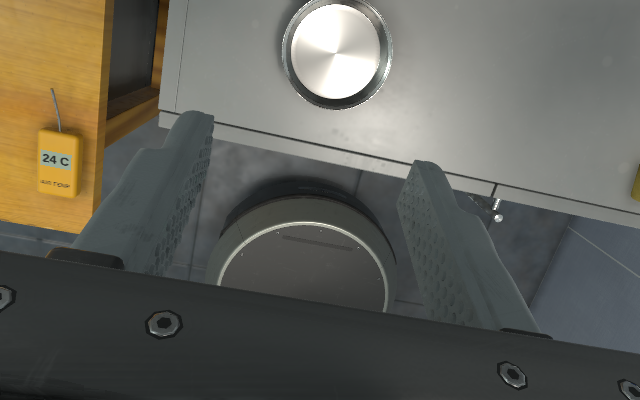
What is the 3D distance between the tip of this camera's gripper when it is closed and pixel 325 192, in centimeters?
107.6

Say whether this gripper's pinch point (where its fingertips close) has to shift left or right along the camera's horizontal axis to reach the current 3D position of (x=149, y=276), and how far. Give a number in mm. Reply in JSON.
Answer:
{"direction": "left", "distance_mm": 22}

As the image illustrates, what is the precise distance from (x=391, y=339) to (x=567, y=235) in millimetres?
1619

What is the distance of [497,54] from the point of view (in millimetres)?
473

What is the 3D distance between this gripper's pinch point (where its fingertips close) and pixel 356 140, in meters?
0.352

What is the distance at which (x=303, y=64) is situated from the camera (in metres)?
0.453

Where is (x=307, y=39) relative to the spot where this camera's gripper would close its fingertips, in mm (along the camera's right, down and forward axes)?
(-10, -149, 292)

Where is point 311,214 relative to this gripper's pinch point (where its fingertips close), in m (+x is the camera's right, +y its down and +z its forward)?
(-0.019, 0.051, 0.990)

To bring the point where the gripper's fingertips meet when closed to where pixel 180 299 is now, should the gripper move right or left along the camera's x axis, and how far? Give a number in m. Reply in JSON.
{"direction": "left", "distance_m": 0.017}

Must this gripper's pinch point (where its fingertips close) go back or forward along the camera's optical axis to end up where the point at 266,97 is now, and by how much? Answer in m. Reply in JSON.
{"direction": "forward", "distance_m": 0.322}

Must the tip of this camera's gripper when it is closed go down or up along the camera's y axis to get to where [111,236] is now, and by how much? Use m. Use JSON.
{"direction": "down", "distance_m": 0.020}

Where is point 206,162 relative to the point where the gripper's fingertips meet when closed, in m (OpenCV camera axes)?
(-0.033, 0.001, -0.012)

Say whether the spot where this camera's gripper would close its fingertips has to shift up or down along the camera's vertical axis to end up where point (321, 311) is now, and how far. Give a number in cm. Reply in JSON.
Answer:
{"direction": "down", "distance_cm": 3.0}

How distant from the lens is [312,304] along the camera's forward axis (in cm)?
6.7

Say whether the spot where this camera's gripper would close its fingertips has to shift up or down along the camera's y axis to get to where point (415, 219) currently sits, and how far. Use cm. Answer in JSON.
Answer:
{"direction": "down", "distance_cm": 1.9}

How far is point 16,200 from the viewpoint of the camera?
580 mm

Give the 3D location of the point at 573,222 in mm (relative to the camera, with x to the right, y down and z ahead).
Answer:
(835, 74, 1446)

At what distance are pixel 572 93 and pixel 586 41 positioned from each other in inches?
2.17

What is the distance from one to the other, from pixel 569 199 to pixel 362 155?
0.882 feet

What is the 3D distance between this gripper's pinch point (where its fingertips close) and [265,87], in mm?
340
